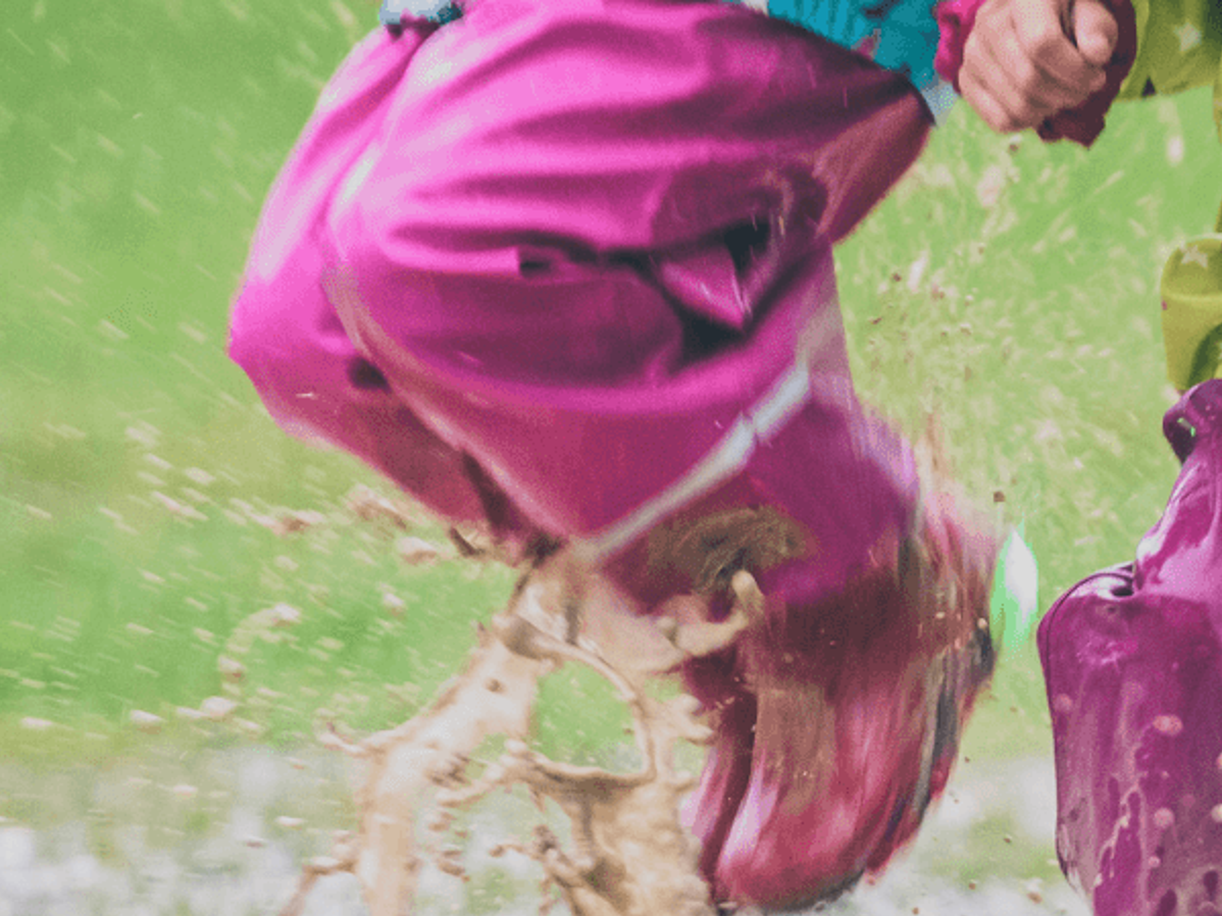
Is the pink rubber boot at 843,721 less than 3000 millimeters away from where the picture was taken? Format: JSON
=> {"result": true}
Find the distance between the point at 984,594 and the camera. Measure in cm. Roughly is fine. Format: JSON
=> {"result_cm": 165}
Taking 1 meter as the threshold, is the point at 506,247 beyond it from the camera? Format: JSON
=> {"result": true}
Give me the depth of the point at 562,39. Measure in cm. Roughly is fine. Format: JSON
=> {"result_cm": 144}
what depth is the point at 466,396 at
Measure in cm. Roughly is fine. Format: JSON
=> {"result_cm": 142}
